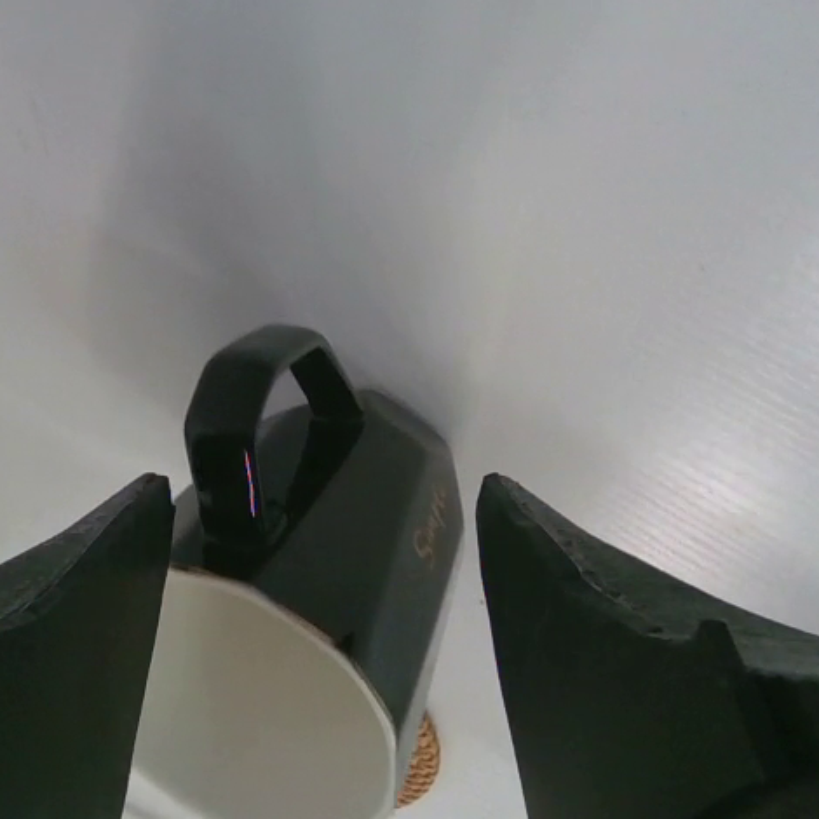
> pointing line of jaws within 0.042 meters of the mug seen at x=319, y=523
yes
